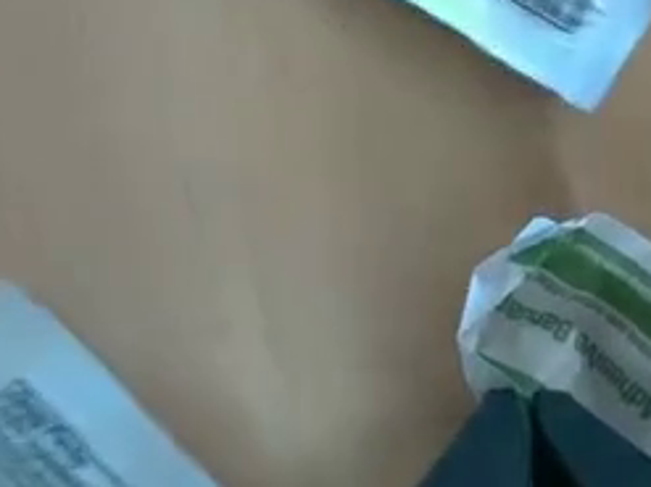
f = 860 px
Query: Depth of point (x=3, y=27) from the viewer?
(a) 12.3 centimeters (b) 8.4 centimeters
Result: (a) 12.3 centimeters
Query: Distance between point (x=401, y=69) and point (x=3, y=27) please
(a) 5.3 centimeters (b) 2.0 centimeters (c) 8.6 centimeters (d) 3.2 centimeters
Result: (a) 5.3 centimeters
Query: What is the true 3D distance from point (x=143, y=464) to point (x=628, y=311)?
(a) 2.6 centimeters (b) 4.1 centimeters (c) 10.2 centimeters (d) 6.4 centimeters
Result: (d) 6.4 centimeters
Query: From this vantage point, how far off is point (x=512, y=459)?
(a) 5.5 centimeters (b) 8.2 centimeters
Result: (b) 8.2 centimeters
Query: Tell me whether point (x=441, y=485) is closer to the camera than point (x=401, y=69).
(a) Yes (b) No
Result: (a) Yes
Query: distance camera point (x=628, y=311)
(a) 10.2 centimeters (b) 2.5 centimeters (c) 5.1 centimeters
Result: (a) 10.2 centimeters
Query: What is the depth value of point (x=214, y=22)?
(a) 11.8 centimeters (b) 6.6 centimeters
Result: (a) 11.8 centimeters
